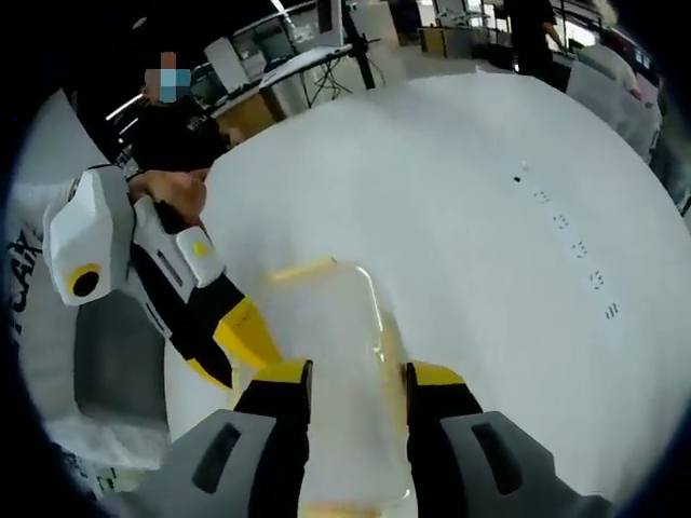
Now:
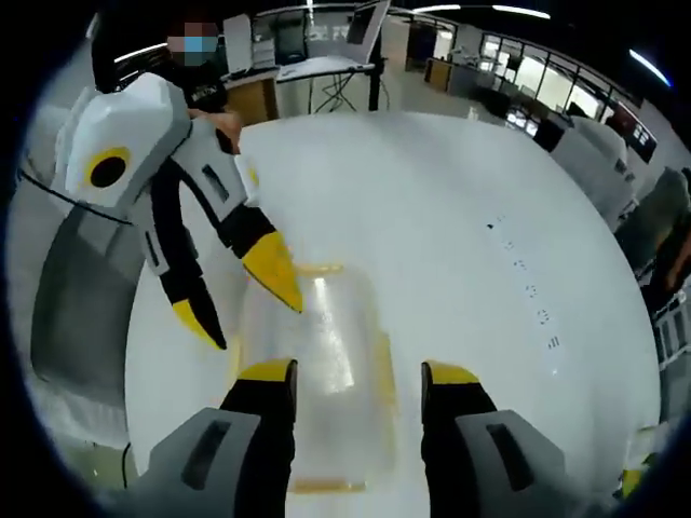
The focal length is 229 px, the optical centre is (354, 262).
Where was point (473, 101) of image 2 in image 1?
[477, 60]
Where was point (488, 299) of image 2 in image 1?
[527, 268]
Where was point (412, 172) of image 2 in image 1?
[417, 139]
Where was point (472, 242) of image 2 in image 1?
[497, 202]
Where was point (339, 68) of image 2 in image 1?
[318, 58]
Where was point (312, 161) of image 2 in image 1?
[311, 156]
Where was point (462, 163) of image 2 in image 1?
[471, 118]
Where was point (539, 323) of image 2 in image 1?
[592, 288]
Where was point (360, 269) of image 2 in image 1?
[369, 259]
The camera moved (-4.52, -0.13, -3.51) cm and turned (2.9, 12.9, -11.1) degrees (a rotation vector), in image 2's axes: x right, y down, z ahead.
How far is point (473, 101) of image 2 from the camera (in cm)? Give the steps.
Same point in image 1: (477, 60)
Lens distortion: too large to triangulate
Depth by eye: about 334.1 cm
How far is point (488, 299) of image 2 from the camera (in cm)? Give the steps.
Same point in image 1: (527, 268)
Lens distortion: too large to triangulate
Depth by eye: about 25.3 cm
